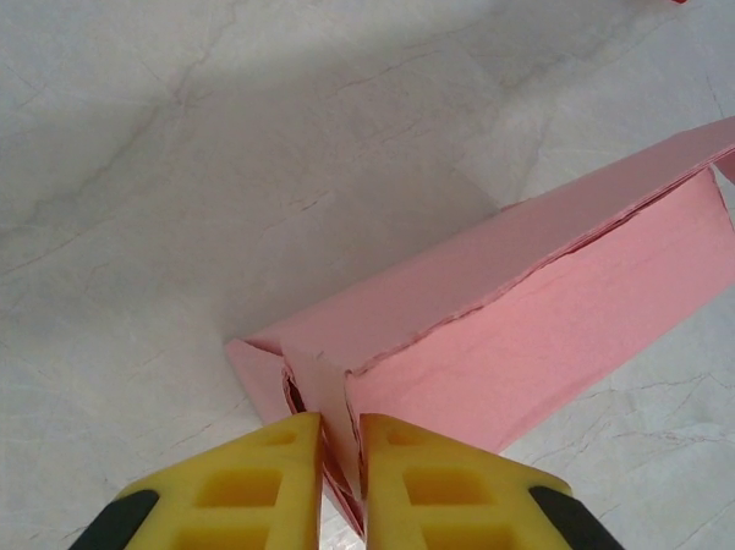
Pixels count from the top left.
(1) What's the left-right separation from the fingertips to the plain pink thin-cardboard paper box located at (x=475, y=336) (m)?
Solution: Roughly 0.033 m to the right for the plain pink thin-cardboard paper box located at (x=475, y=336).
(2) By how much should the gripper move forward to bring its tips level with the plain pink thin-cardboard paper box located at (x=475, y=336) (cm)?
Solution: Close to 2.8 cm.
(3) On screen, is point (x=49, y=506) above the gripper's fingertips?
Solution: No.
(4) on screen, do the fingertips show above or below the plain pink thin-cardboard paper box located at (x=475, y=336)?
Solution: In the image, the fingertips are below the plain pink thin-cardboard paper box located at (x=475, y=336).
